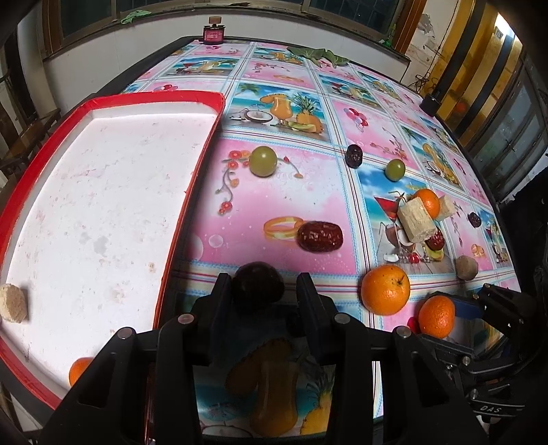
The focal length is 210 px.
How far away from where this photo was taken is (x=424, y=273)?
153mm

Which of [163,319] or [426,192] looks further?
[426,192]

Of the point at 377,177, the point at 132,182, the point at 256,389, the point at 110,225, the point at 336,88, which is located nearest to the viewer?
the point at 256,389

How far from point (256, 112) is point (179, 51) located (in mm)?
378

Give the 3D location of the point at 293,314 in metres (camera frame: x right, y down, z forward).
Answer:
(0.019, 0.057, 0.123)

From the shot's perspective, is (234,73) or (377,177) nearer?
(377,177)

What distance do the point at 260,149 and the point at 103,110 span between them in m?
0.23

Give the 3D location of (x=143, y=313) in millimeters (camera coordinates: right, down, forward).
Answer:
(-74, 54, 106)

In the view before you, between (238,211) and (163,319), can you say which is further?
(238,211)

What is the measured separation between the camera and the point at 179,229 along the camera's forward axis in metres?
0.11

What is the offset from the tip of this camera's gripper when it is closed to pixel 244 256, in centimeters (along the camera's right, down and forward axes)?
(-1.2, -1.3, 0.8)

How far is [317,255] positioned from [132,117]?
256mm

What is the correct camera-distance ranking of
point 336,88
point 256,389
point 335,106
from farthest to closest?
1. point 336,88
2. point 335,106
3. point 256,389

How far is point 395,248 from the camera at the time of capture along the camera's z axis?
0.16 meters

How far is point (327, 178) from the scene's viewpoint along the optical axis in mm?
189

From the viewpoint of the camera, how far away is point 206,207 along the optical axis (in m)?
0.15

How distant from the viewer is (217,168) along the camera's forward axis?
0.17 meters

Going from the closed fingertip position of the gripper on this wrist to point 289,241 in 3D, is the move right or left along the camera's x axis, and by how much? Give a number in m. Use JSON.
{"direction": "right", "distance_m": 0.019}

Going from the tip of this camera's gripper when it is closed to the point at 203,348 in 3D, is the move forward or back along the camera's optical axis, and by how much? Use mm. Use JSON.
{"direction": "back", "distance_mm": 66}

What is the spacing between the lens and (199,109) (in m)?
0.20

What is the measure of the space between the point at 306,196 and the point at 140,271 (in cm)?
13.9

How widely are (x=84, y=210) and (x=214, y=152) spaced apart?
0.428 ft

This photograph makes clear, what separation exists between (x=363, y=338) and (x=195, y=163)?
17.3 cm

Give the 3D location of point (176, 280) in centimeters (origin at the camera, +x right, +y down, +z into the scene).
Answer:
(-5.5, 3.6, 12.3)

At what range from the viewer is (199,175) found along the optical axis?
0.552ft

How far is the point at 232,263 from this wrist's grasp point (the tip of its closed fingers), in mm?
23

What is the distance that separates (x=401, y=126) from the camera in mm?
300
